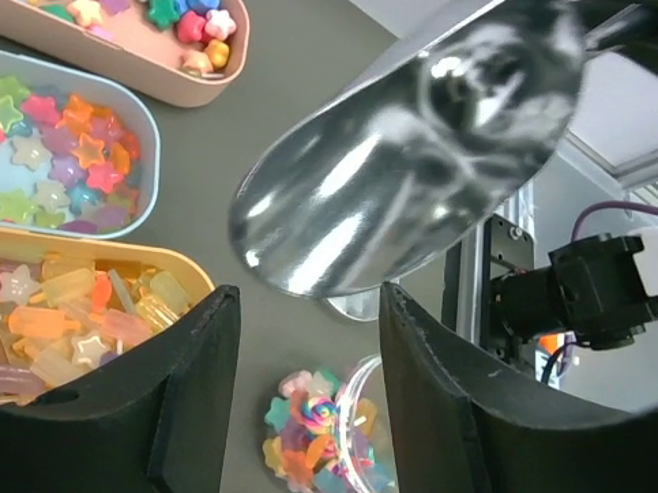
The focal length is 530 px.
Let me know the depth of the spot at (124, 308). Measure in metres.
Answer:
It's 0.306 metres away.
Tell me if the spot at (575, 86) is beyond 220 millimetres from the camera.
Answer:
no
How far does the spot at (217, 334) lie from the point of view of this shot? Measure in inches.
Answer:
It's 4.5 inches away.
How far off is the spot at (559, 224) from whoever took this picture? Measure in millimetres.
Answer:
I'd estimate 657 millimetres.
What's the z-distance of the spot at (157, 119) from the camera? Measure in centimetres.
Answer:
Looks like 37.0 centimetres.
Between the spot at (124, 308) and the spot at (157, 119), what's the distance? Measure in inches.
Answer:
They're about 5.6 inches apart.
